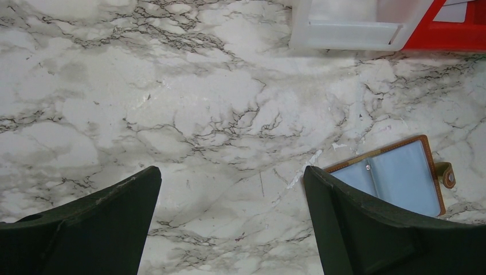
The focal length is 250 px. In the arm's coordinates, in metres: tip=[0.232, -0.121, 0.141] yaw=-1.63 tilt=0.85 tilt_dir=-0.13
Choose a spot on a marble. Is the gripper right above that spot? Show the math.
Marble: pixel (166, 84)
Going straight down, the gripper lands at: (228, 153)
Offset right in the picture ~ -0.067 m
Offset up in the picture ~ 0.076 m
Picture right, in the arm's axes = (cos(yaw), sin(yaw)) = (cos(-1.63), sin(-1.63)) = (-0.059, -0.998)
Picture up, in the arm's axes = (-sin(yaw), cos(yaw)) = (0.998, -0.059)
Move = offset right * picture right + offset up * picture up = -0.067 * (-0.059, -0.998) + 0.076 * (0.998, -0.059) = (0.080, 0.062) m
Target = tip + move = (0.232, -0.121) + (0.080, 0.062) = (0.312, -0.059) m
Distance to move = sqrt(0.080**2 + 0.062**2) = 0.101 m
Lined up (within 0.02 m)? 0.101 >= 0.02, so no
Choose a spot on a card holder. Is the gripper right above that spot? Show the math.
Card holder: pixel (392, 173)
Going straight down, the gripper lands at: (228, 153)
Offset right in the picture ~ 0.193 m
Offset up in the picture ~ -0.025 m
Picture right, in the arm's axes = (cos(yaw), sin(yaw)) = (cos(-1.63), sin(-1.63)) = (-0.059, -0.998)
Picture up, in the arm's axes = (-sin(yaw), cos(yaw)) = (0.998, -0.059)
Move = offset right * picture right + offset up * picture up = 0.193 * (-0.059, -0.998) + (-0.025) * (0.998, -0.059) = (-0.036, -0.191) m
Target = tip + move = (0.232, -0.121) + (-0.036, -0.191) = (0.196, -0.312) m
Distance to move = sqrt((-0.036)**2 + (-0.191)**2) = 0.194 m
Lined up (within 0.02 m)? 0.194 >= 0.02, so no
